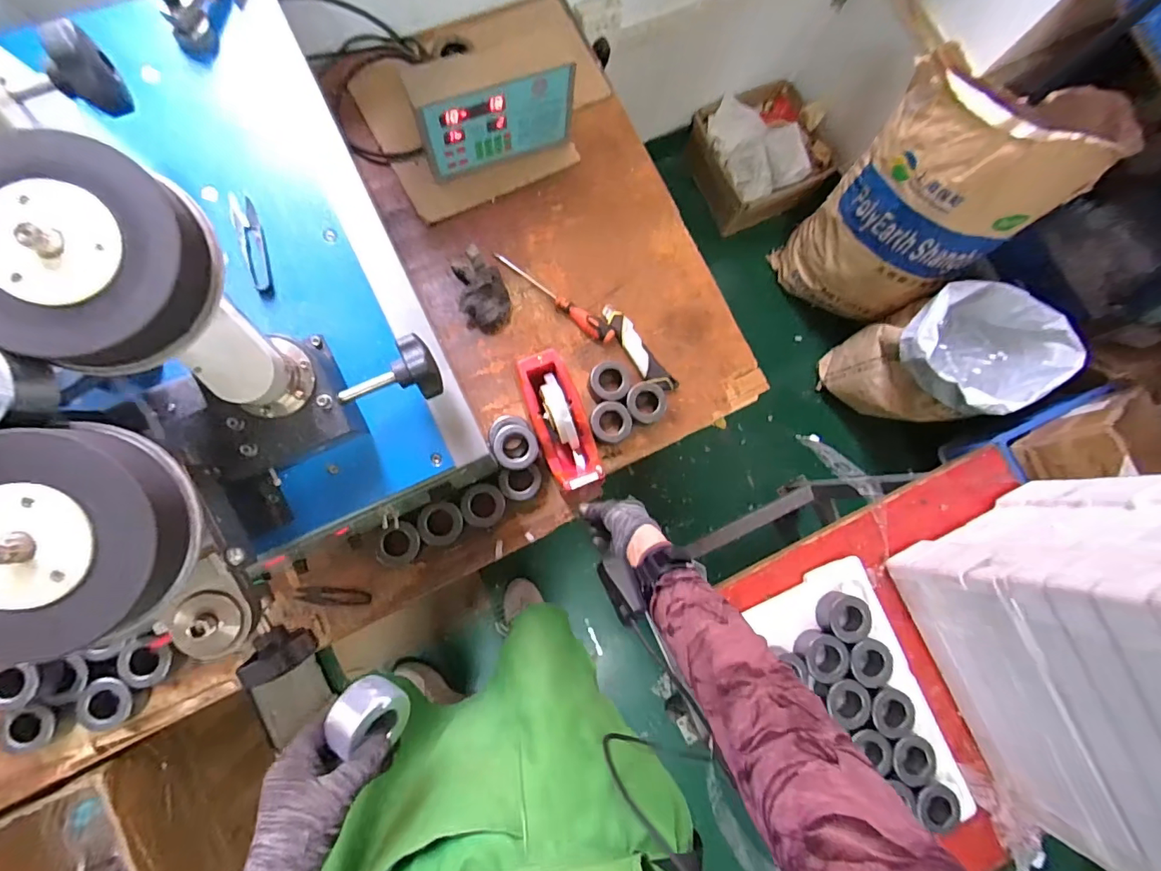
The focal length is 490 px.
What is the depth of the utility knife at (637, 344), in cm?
77.3
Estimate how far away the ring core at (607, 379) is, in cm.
74.2
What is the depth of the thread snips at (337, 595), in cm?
68.0
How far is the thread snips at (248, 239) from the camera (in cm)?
50.5
